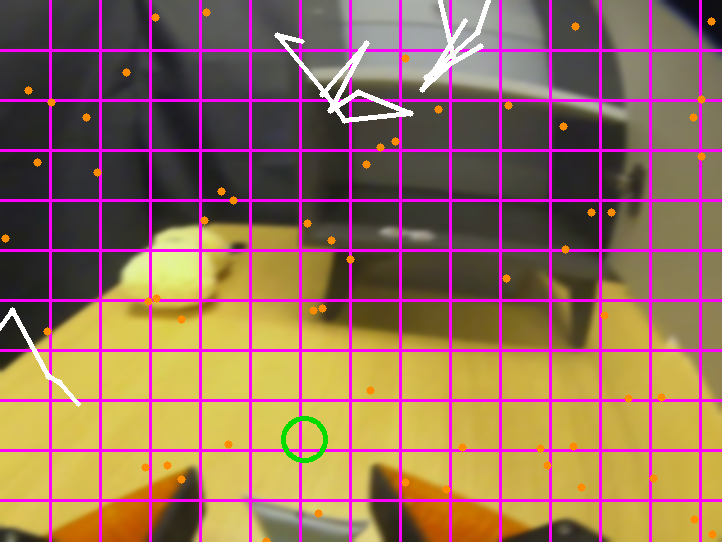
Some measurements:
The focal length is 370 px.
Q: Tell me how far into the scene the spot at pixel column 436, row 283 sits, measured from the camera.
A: 49.6 centimetres
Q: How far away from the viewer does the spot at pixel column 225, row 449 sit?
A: 23.5 centimetres
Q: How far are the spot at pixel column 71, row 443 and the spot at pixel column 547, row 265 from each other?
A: 47.2 centimetres
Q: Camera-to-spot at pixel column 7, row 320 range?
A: 52.8 centimetres
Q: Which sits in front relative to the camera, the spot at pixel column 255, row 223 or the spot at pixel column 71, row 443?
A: the spot at pixel column 71, row 443
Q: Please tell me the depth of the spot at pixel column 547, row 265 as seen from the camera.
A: 32.5 centimetres
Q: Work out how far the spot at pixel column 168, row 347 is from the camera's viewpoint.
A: 34.5 centimetres
